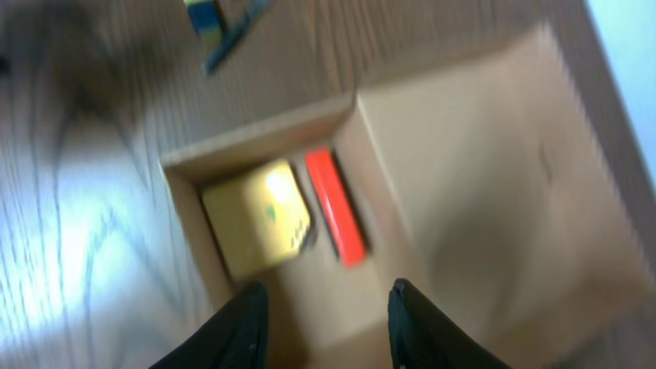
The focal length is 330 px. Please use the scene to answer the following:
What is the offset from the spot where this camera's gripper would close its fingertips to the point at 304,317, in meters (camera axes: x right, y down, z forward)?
(-0.018, 0.086, 0.205)

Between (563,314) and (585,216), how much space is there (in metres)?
0.07

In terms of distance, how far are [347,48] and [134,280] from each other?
29.3 cm

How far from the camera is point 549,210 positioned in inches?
9.87

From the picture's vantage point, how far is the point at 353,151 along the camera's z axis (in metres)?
0.28

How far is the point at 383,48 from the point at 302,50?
3.34 inches

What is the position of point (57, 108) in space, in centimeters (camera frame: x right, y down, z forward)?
(-23.2, -6.5, 28.5)

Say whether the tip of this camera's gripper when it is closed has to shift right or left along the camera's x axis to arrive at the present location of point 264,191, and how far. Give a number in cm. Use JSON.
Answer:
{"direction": "left", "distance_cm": 5.3}

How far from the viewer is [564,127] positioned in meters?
0.24

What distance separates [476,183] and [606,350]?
284 millimetres

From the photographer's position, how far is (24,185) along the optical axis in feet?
0.90

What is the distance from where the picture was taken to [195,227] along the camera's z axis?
23.9cm

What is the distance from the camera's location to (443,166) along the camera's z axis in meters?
0.24

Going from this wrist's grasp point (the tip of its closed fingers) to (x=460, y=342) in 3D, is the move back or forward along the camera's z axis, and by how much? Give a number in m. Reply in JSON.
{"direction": "back", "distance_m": 0.032}

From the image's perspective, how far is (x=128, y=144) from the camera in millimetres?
292

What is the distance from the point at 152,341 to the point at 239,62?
0.26 m

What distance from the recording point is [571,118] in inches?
9.32

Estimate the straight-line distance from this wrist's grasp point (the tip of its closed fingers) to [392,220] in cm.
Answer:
15.6

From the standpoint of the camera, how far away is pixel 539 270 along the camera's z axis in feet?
0.79

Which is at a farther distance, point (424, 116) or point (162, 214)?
point (162, 214)

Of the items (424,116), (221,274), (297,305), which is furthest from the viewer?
(297,305)

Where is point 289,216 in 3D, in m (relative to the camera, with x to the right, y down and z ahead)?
(-0.031, 0.030, 0.296)

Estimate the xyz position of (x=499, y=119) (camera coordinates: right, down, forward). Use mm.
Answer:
(132, -48, 251)

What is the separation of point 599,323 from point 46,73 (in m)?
0.47

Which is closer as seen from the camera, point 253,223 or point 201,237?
point 201,237

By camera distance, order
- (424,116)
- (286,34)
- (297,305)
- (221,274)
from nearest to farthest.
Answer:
(424,116)
(221,274)
(297,305)
(286,34)

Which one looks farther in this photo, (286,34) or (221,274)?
(286,34)
